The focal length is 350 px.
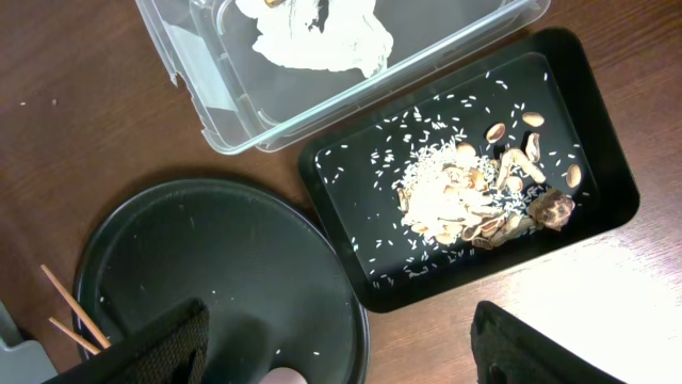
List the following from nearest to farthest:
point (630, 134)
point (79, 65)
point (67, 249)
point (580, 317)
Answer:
point (630, 134) < point (580, 317) < point (79, 65) < point (67, 249)

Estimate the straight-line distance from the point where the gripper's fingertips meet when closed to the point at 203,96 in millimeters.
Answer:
254

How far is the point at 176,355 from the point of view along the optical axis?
0.08 meters

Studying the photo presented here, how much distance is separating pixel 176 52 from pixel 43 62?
25.8cm

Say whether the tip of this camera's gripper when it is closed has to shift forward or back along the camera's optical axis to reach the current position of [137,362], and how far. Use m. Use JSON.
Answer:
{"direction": "back", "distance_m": 0.031}

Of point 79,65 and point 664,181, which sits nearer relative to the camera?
point 664,181

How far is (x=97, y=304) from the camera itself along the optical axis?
17.01 inches

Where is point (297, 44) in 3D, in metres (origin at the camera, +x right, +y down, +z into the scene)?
(-0.040, -0.148, 0.348)

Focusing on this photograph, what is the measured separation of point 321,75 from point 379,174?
0.391ft

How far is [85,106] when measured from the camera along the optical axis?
407 mm

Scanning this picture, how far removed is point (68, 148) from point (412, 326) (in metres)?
0.46

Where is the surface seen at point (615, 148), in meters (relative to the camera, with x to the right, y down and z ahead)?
(0.245, -0.037, 0.302)

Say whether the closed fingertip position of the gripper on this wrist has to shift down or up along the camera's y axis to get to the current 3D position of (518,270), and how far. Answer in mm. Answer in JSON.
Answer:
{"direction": "down", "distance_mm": 48}

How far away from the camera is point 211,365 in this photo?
0.42 metres

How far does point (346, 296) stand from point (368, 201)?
0.358ft

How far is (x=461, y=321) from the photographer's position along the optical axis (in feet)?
1.23

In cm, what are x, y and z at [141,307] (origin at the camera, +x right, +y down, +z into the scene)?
(-24.4, 14.4, 42.5)

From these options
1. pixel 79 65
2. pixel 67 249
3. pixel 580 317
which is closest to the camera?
pixel 580 317

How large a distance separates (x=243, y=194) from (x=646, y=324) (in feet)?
1.44

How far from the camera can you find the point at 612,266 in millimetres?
343

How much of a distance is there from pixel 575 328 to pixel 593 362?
0.04 metres

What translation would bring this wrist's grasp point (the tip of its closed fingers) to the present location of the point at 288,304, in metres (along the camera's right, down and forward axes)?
(-0.057, 0.095, 0.301)

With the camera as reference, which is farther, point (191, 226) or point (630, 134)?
point (191, 226)

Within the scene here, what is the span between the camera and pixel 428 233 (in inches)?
14.26

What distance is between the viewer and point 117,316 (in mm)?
432

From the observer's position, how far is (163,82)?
38.9cm

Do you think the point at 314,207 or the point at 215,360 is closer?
the point at 314,207
